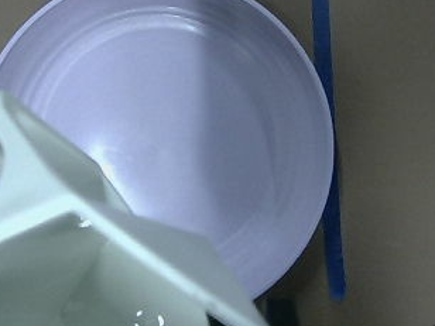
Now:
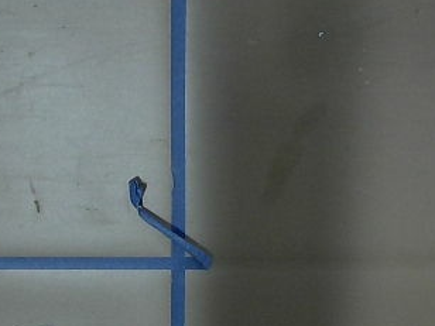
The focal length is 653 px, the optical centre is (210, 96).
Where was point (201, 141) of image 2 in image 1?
out of view
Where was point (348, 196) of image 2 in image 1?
out of view
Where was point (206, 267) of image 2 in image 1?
out of view
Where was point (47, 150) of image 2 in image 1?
out of view
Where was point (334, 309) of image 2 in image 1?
out of view
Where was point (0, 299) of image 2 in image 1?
out of view
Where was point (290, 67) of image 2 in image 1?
out of view
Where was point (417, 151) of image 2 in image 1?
out of view
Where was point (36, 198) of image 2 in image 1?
out of view
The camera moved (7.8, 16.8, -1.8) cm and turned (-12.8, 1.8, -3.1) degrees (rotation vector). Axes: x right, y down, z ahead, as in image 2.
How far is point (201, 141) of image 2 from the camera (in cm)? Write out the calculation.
Match in image 1: out of view, so can't triangulate
Depth ≈ 46.2 cm
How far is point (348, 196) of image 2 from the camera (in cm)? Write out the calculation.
Match in image 1: out of view, so can't triangulate
Depth ≈ 47.3 cm
